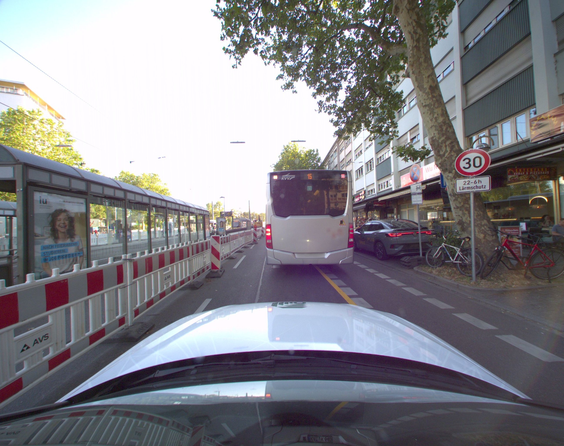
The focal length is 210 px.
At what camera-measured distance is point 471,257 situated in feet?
16.8

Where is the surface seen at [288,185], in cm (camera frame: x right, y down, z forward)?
(8, -98, 585)

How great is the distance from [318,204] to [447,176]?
3.36 m

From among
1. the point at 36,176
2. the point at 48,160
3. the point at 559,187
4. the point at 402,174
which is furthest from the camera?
the point at 402,174

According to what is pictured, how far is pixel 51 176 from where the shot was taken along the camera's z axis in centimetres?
442

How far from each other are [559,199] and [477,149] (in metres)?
6.79

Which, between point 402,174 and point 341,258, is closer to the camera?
point 341,258

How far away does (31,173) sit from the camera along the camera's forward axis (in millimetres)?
3971

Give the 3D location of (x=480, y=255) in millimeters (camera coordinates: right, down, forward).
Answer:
(4522, 778, 4900)

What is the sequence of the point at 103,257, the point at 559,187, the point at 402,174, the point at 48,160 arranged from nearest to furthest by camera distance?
the point at 103,257 < the point at 48,160 < the point at 559,187 < the point at 402,174

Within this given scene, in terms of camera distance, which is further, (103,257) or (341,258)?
(341,258)

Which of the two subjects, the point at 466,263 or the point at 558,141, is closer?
the point at 466,263

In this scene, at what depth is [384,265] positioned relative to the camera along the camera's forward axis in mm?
7534

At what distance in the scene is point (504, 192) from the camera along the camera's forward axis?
13.1m

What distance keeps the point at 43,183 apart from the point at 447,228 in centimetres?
980

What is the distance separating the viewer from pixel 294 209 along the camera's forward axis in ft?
19.4

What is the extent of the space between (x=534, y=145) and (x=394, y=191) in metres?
8.97

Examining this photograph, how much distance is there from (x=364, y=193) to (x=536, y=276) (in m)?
17.3

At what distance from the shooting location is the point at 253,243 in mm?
16552

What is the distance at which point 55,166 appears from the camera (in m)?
4.71

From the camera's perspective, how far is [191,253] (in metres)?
5.26

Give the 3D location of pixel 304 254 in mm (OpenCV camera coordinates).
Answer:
(531, 900, 5864)

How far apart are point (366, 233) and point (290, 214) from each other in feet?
16.7
